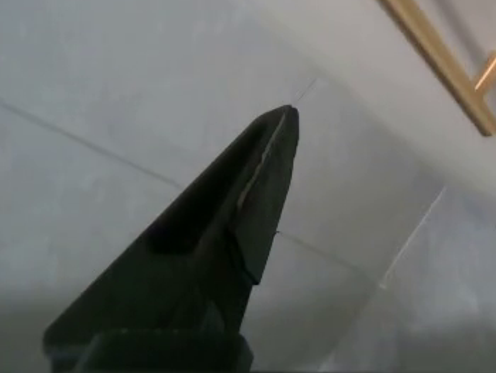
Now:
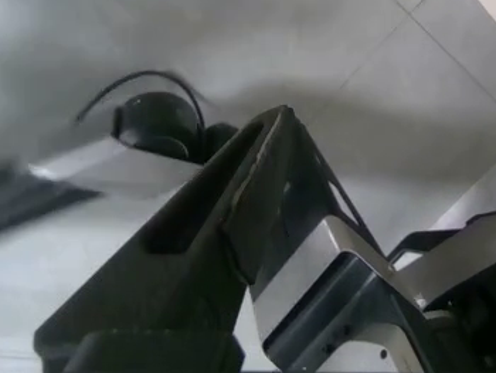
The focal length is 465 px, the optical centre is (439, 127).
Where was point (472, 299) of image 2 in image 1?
out of view
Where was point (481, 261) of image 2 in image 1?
out of view
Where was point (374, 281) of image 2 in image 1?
out of view
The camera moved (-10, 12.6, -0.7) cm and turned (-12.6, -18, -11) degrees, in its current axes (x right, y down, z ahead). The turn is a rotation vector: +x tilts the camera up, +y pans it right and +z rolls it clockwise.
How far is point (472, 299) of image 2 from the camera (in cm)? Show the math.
Match in image 1: out of view, so can't triangulate
Depth by eye ≈ 64.9 cm
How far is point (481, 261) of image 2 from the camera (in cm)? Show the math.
Match in image 1: out of view, so can't triangulate
Depth by eye ≈ 67.9 cm
